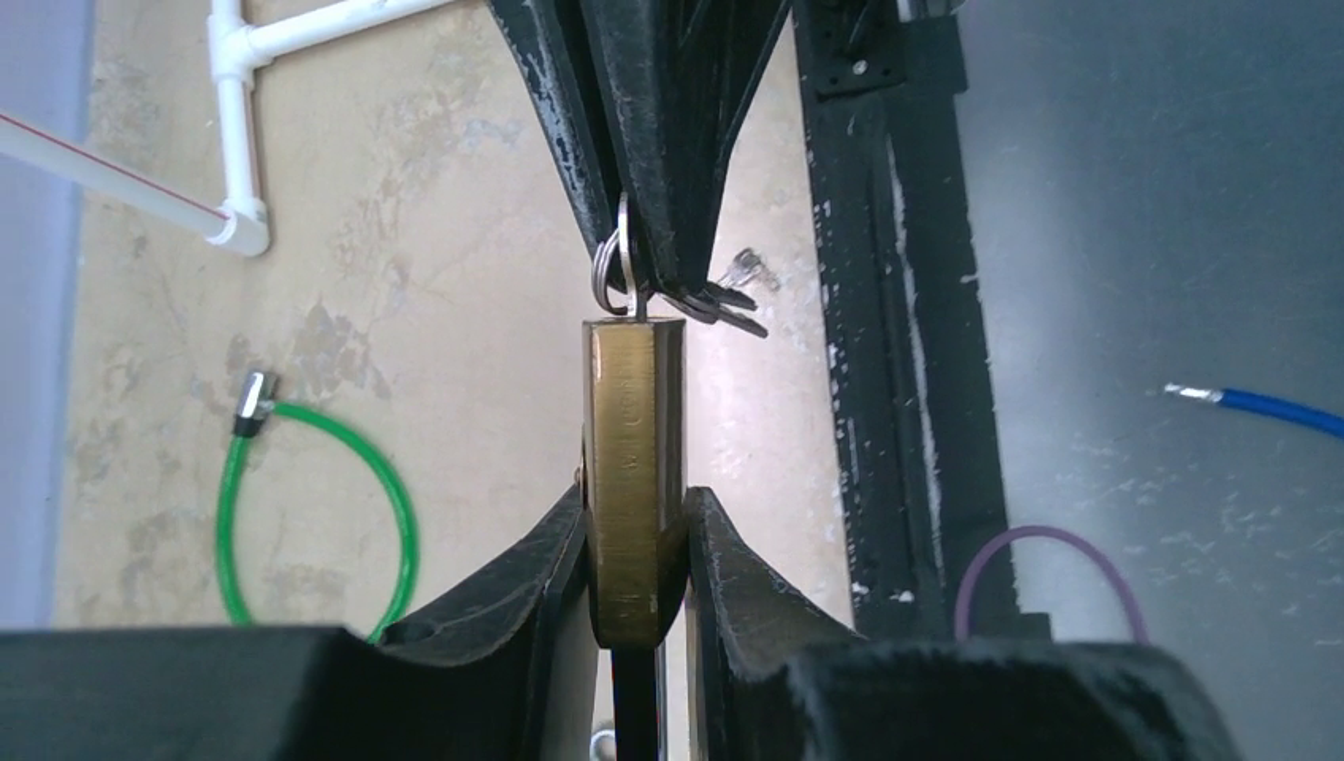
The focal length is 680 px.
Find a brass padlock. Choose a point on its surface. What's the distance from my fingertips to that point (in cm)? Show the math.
Where the fingertips would meet: pixel (645, 498), depth ≈ 14.8 cm
Brass padlock: pixel (631, 344), depth ≈ 9.5 cm
Ahead = object depth − fingertip depth = 9.5 − 14.8 = -5.3 cm
Right of the fingertips ≈ 0.1 cm
Down from the fingertips ≈ -3.0 cm
Total distance = √(ahead² + right² + down²) = √((-5.3)² + 0.1² + (-3.0)²) = 6.1 cm
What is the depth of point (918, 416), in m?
0.487
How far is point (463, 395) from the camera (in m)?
0.562
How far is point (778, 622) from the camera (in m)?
0.078
